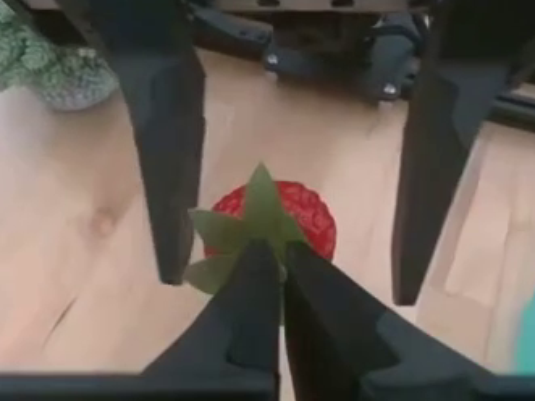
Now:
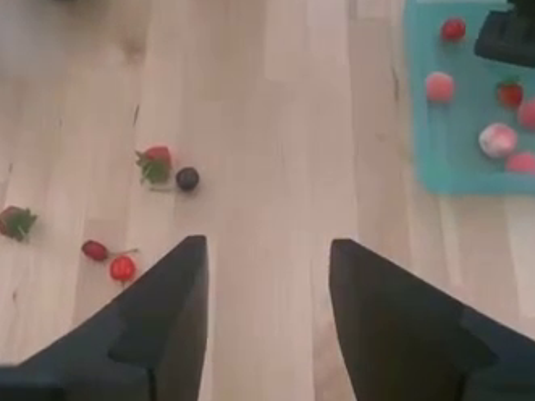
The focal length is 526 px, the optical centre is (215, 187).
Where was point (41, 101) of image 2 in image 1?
out of view
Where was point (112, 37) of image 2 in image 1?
[88, 183]
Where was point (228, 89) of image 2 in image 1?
hidden
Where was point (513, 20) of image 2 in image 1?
out of view
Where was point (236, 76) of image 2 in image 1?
hidden
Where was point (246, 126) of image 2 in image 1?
out of view
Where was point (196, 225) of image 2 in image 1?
out of view
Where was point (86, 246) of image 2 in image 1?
out of view
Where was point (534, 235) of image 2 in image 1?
out of view
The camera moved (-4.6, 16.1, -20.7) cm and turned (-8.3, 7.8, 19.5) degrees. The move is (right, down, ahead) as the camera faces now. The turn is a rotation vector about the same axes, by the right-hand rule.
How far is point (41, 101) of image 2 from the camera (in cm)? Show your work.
Match in image 1: out of view, so can't triangulate
Estimated depth ≈ 61.1 cm
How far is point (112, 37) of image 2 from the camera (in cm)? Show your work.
Match in image 1: (88, 183)
Lens distortion: small
Corrected for the turn = (88, 183) rotated by (8.3, -7.8, -19.5) degrees = (3, 163)
Shift in y = 163 − 37 = 126 px
Pixels from centre = 163 − 187 = -24 px
Depth = (focal length × move down − pixels from centre × move ahead) / shift = (526 × 16.1 − (-24) × (-20.7)) / 126 = (8468.6 − 496.8) / 126 = 7971.8 / 126 = 63.3 cm
